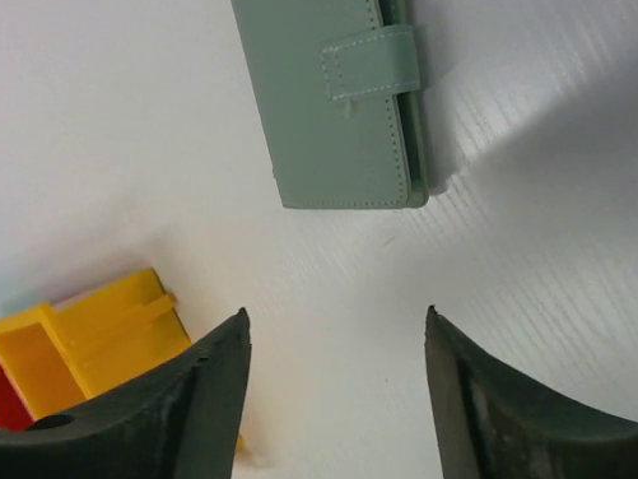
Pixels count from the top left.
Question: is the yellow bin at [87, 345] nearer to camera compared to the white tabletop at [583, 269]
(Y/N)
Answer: N

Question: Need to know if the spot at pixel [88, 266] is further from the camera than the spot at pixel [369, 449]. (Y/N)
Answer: Y

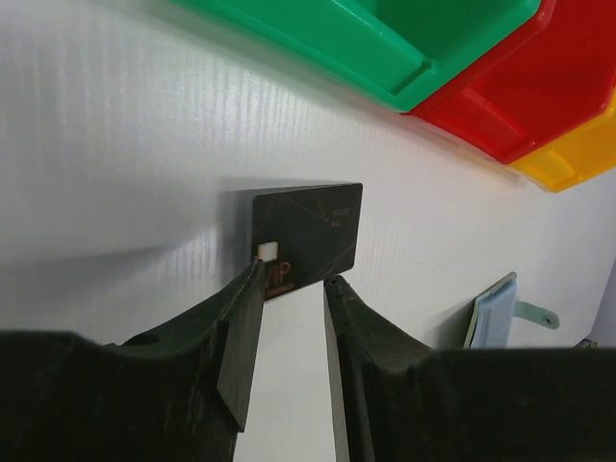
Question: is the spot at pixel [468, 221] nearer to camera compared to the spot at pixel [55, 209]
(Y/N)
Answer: N

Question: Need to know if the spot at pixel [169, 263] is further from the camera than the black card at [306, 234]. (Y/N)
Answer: N

